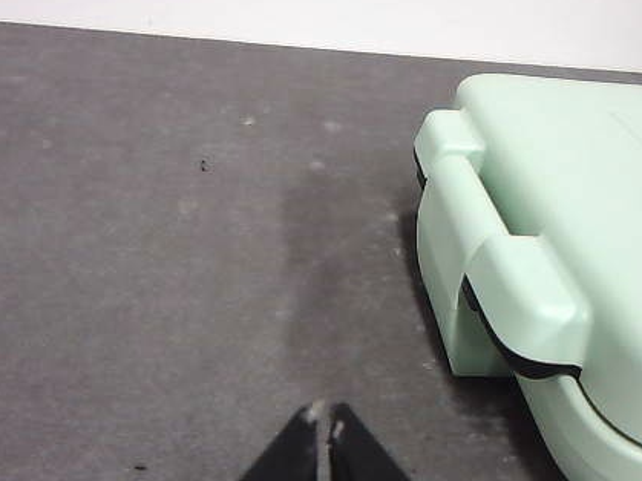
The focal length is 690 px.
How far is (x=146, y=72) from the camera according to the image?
1.944 feet

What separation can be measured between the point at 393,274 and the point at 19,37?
1.497ft

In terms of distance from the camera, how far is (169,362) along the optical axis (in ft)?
0.972

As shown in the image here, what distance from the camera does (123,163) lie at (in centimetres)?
44.8

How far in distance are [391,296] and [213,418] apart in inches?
4.72

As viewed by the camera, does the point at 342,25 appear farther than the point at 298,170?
Yes

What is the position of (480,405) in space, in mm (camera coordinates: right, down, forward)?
(67, 70, 292)

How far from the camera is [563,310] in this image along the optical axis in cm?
22.0

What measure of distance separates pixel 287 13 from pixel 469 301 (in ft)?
1.619

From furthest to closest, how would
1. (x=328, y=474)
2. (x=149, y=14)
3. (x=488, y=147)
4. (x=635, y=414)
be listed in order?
1. (x=149, y=14)
2. (x=488, y=147)
3. (x=328, y=474)
4. (x=635, y=414)

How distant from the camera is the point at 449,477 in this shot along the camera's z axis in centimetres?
25.9

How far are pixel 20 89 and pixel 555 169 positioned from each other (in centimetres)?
41.3

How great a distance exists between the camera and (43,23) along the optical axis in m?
0.673

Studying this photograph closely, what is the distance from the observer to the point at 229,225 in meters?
0.394

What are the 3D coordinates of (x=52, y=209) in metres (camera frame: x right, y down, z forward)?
(-0.150, -0.017, 0.392)

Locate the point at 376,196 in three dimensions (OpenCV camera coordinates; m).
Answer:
(0.035, -0.028, 0.443)

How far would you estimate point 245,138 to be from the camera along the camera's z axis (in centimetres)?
49.8

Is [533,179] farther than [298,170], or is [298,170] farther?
[298,170]

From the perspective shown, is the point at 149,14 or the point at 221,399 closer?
the point at 221,399

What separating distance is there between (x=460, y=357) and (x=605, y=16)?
54.2 centimetres

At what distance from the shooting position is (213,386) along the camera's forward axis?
286 millimetres

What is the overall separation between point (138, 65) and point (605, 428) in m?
0.509

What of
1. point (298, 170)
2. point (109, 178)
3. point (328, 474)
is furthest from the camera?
point (298, 170)
